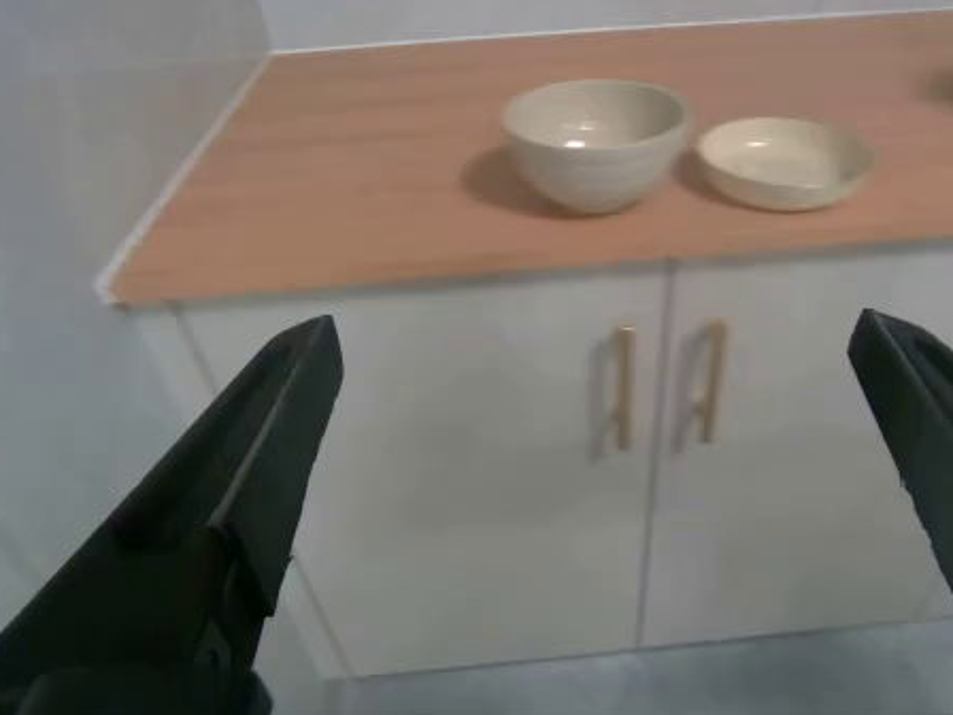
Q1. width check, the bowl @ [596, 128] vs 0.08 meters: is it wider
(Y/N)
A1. Y

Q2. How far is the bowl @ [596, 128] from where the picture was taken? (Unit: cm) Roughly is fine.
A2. 58 centimeters

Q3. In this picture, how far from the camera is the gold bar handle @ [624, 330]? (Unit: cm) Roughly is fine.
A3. 54 centimeters

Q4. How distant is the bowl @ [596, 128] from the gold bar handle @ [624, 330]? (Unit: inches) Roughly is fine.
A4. 7 inches

